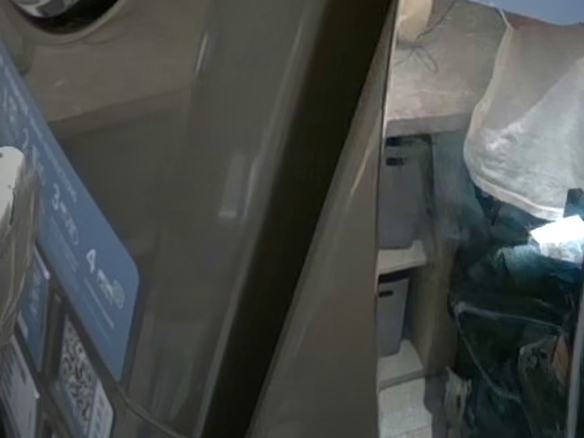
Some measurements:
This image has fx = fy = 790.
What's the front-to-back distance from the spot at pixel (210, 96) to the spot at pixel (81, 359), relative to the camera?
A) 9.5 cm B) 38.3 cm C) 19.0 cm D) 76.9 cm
C
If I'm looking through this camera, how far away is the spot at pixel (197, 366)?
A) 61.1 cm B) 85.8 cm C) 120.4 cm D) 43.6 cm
D
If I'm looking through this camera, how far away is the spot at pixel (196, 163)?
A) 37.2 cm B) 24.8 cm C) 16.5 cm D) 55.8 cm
A
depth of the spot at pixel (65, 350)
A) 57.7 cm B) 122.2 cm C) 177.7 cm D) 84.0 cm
A
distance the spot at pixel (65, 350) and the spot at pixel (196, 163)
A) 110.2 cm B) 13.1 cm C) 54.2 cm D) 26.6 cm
D
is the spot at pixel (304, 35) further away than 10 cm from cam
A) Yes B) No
A
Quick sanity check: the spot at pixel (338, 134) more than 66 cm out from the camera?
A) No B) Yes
A
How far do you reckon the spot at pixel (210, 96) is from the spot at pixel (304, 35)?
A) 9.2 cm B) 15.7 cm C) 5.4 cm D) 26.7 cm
C
